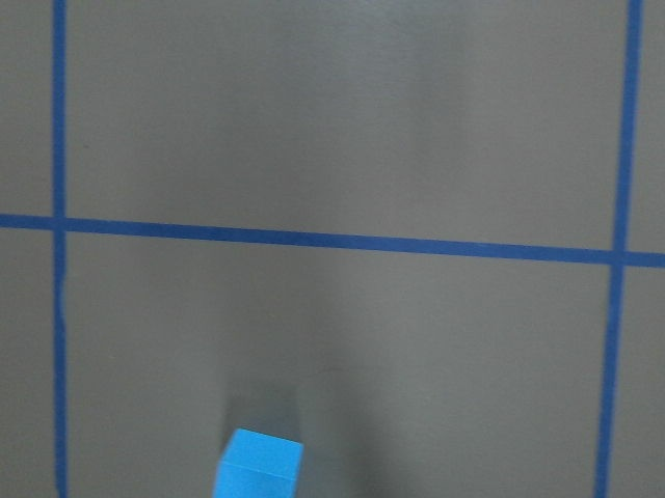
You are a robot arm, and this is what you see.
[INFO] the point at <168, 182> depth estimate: 35.0 cm.
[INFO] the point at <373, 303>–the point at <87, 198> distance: 22.4 cm.
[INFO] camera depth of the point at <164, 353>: 35.9 cm.
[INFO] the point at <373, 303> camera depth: 35.0 cm.
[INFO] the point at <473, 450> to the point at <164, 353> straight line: 24.1 cm.
